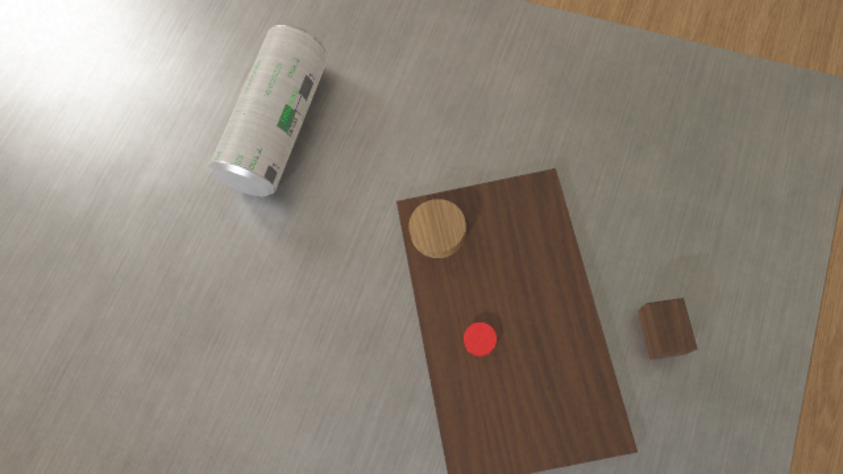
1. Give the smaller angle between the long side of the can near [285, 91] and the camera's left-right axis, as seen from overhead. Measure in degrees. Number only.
73
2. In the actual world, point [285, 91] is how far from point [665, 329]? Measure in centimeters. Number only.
33
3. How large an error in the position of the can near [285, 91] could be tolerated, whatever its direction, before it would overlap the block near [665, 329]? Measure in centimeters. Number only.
29
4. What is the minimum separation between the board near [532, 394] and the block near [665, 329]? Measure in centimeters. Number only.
3
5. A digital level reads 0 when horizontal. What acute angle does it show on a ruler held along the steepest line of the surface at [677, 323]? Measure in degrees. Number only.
0
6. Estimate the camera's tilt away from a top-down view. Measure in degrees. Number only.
20
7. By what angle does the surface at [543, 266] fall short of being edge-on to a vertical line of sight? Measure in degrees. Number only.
90
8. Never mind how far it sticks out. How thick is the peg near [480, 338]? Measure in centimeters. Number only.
2
